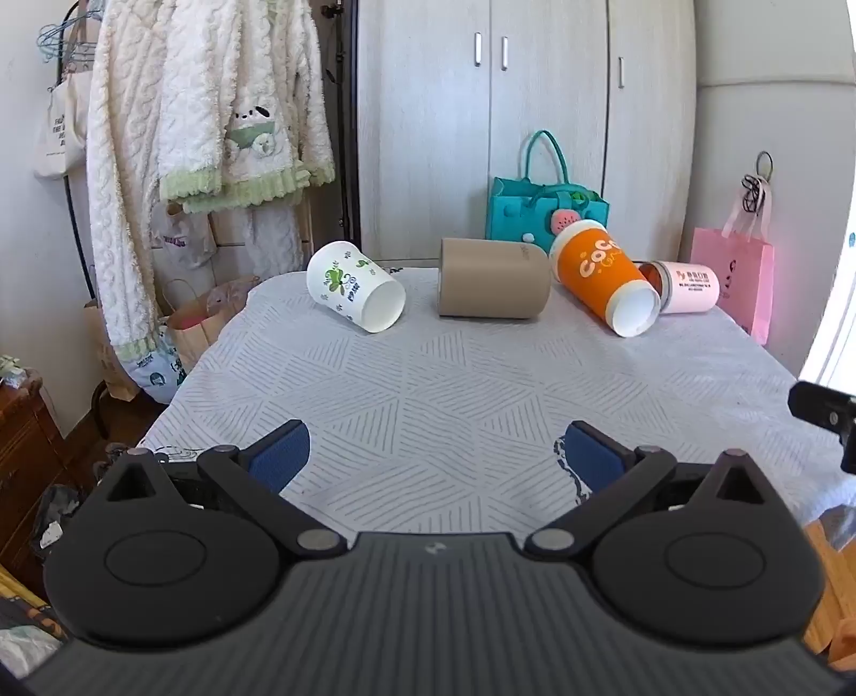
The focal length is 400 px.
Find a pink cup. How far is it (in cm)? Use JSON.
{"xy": [685, 286], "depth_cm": 38.9}
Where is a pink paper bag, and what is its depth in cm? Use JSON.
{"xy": [741, 262], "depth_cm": 78.2}
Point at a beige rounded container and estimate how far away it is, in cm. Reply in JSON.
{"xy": [488, 279], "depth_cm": 35.8}
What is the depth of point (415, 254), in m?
1.107
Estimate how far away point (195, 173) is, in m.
0.533
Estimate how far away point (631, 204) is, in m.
1.080
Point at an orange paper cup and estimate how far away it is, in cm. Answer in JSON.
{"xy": [589, 264], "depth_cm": 39.4}
